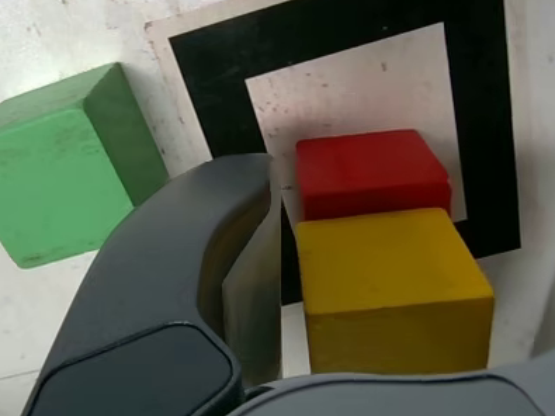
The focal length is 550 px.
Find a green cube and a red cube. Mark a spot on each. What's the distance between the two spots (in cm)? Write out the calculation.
Green cube: pixel (52, 165), depth ≈ 14.1 cm
Red cube: pixel (370, 173), depth ≈ 15.3 cm
Offset across the image ≈ 8.4 cm
Depth offset = 15.3 − 14.1 = 1.2 cm
Distance = √(offset across the image² + depth offset²) = √(8.4² + 1.2²) = 8.5 cm
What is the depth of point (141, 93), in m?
0.171
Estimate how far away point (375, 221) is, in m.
0.143
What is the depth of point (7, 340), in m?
0.222
